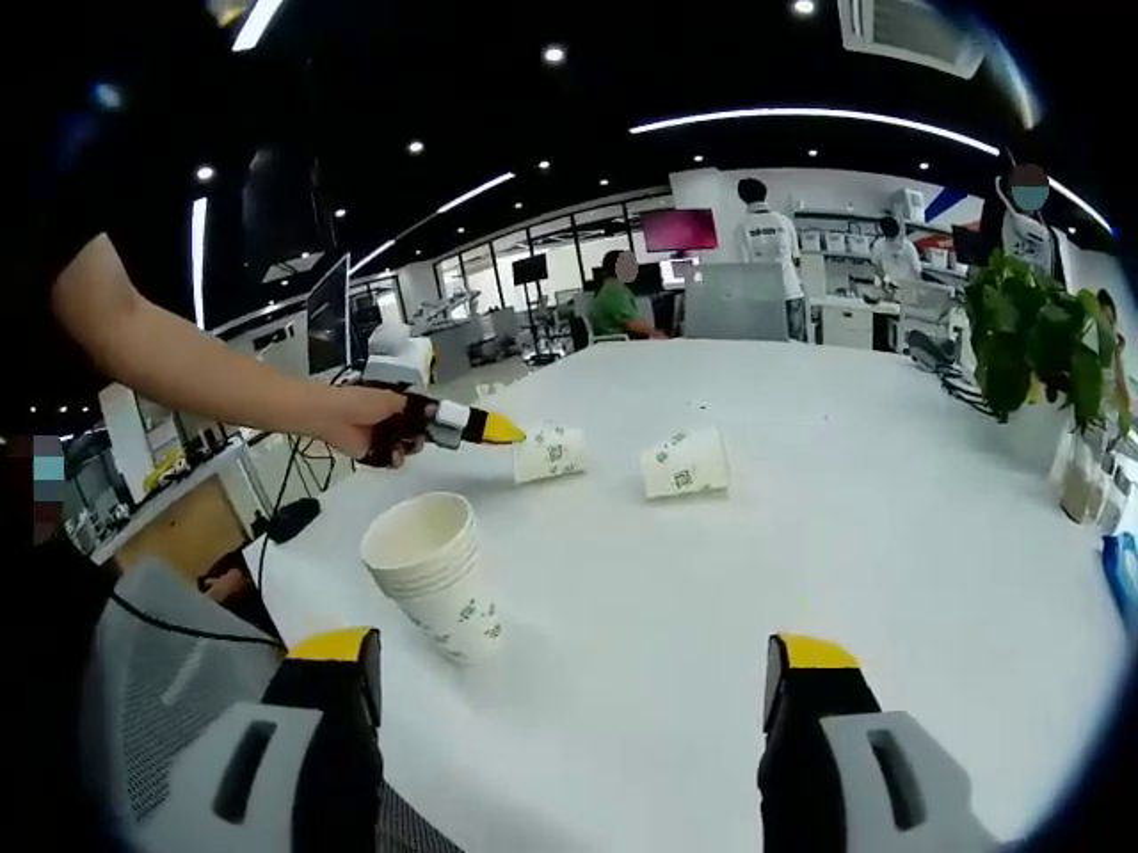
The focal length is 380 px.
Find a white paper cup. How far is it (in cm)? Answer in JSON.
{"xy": [685, 462], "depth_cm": 33.5}
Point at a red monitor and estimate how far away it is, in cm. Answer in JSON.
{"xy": [669, 230], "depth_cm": 255.1}
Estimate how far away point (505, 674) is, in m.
0.21
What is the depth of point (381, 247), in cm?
450.0
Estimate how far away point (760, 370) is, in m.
0.71
